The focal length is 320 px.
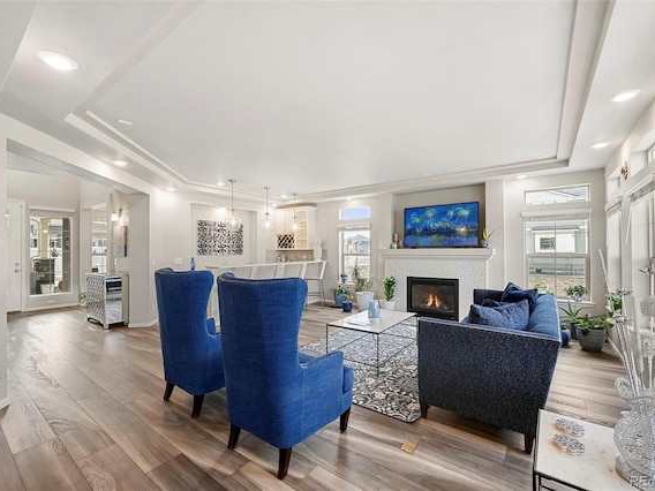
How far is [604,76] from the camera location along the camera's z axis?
219cm

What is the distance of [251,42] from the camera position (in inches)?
78.9

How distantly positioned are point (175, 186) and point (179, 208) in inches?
24.0

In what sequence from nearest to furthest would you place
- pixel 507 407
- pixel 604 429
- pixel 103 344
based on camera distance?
pixel 604 429 → pixel 507 407 → pixel 103 344

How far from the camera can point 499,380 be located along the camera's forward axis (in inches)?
84.5

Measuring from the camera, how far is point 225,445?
2.23 m

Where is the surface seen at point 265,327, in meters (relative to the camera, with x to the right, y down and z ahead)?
(-0.35, 0.47, 1.81)

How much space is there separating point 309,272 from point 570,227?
205 inches

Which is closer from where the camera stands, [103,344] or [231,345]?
[231,345]

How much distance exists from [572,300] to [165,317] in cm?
562

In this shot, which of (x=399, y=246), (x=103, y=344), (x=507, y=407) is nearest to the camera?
(x=507, y=407)

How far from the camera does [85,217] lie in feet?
26.5

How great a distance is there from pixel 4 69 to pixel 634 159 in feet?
17.3

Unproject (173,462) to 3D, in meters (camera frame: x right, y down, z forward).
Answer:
(-0.98, 1.39, 2.05)

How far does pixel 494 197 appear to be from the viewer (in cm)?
544

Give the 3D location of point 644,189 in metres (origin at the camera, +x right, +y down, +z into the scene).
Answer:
(2.94, -0.52, 2.86)

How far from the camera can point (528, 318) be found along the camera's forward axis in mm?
2740

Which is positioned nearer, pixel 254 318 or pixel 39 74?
pixel 254 318

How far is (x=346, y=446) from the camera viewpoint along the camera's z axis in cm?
220

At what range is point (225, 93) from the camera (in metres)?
2.68

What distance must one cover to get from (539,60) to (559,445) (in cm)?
235

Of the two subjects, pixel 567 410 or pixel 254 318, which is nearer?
pixel 254 318

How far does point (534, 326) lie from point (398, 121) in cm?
227
